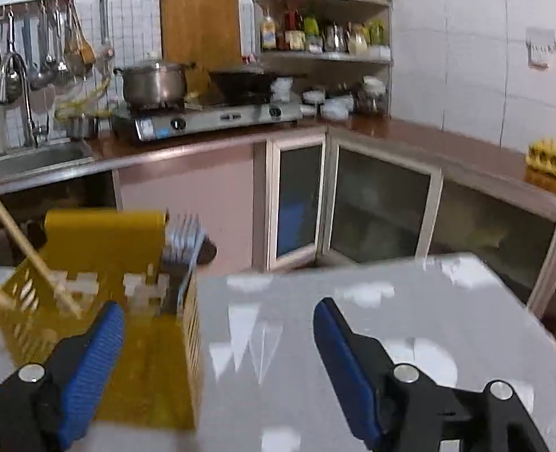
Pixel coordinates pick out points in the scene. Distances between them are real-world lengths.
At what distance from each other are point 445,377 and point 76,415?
0.350m

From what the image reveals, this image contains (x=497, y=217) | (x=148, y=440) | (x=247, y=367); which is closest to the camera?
(x=148, y=440)

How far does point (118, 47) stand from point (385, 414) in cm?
164.9

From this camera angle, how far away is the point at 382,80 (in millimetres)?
1789

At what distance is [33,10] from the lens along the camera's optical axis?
3.146 ft

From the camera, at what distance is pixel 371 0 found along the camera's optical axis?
4.975ft

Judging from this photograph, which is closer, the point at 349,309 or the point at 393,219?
the point at 349,309

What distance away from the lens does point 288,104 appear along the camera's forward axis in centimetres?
141.1

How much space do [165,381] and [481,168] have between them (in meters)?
1.134

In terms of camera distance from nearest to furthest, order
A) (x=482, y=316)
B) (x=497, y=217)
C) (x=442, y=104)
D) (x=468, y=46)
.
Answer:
(x=482, y=316) < (x=497, y=217) < (x=468, y=46) < (x=442, y=104)

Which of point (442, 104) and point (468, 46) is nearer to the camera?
point (468, 46)

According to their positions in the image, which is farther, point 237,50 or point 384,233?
point 237,50

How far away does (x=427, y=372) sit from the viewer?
321 millimetres

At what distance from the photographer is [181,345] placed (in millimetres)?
210

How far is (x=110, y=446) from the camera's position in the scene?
8.92 inches

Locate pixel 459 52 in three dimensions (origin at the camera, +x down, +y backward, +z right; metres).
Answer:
(-0.806, -1.404, 0.919)

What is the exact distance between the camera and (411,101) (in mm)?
1711

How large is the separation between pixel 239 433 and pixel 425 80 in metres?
1.809

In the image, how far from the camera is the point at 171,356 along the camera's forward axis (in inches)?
8.42

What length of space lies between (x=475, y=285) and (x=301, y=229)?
3.892ft

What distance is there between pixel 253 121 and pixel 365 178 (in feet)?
1.690

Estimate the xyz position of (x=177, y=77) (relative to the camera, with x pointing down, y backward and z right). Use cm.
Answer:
(-54.4, -117.1, -35.2)

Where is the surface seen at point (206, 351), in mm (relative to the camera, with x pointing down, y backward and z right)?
(130, -342, -70)
